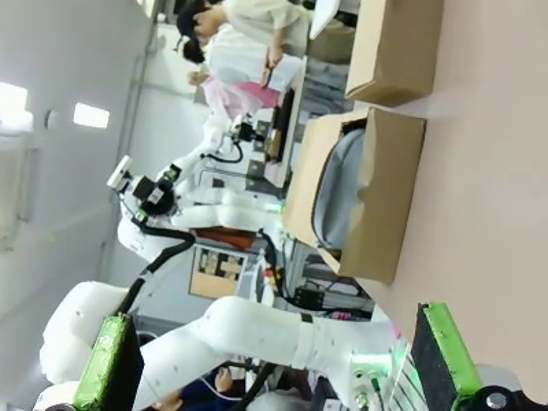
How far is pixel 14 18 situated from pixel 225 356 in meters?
2.631

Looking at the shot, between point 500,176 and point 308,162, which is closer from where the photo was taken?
point 500,176

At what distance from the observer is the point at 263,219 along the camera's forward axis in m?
2.589

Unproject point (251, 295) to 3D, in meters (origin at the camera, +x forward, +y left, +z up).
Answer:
(3.478, 0.156, -0.632)

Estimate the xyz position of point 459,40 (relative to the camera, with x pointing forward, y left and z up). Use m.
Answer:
(0.601, -0.246, 0.214)

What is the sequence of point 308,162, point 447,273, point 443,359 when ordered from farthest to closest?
1. point 308,162
2. point 447,273
3. point 443,359

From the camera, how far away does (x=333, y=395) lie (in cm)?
226.8

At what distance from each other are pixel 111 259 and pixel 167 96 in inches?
83.40

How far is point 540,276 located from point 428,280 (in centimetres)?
22.9

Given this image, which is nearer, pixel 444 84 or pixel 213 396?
pixel 444 84

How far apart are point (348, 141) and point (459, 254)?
31.2cm

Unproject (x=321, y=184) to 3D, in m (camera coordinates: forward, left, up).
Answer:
(0.804, -0.077, 0.034)

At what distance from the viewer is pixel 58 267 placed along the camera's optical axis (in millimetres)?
4149

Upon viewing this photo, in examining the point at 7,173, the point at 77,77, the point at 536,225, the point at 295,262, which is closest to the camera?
the point at 536,225

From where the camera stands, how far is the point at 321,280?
8.754ft

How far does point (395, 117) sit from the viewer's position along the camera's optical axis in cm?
67.6

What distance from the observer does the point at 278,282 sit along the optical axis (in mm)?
2646

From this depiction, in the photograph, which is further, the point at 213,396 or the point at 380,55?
the point at 213,396

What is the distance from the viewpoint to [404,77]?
2.226 feet

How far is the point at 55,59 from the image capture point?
131.24 inches

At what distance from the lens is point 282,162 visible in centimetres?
250.8

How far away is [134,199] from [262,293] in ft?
6.165

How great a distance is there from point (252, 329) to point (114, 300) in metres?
0.335
